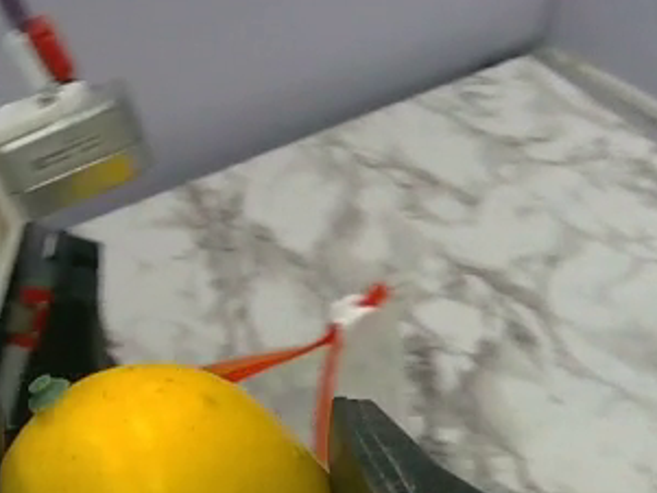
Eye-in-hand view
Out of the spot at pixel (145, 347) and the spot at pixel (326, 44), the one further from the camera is the spot at pixel (326, 44).
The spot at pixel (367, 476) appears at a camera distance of 4.3 inches.
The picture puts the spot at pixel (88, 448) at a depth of 4.6 inches.
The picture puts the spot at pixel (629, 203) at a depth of 27.3 inches.
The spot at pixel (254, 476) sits 4.6 inches from the camera.
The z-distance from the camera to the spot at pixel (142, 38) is 28.0 inches.
